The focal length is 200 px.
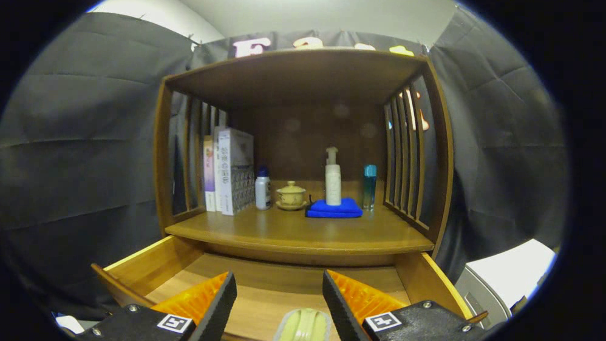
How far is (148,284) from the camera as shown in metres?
0.23

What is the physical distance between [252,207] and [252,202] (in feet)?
0.15

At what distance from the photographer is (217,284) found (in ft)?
0.34

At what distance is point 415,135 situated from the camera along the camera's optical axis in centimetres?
40.2

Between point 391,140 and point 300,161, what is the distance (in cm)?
30.7

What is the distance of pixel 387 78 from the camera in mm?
383

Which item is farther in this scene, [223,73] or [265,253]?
[265,253]

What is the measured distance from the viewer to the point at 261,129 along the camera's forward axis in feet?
2.18

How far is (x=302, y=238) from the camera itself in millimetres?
335

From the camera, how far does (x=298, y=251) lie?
29.5 cm

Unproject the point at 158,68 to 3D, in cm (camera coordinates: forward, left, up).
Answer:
(82.3, 84.8, 77.6)

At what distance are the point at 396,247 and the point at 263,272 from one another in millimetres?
282

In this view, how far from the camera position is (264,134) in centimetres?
66.5

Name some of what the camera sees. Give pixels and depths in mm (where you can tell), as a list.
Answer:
- countertop [296,230]: 375 mm
- drawer [175,267]: 317 mm
- pale green packet [302,327]

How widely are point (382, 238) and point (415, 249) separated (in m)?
0.07

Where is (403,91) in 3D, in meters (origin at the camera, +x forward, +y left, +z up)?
(0.409, -0.252, 0.226)

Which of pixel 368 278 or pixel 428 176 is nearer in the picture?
pixel 368 278

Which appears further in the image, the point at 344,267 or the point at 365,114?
the point at 365,114
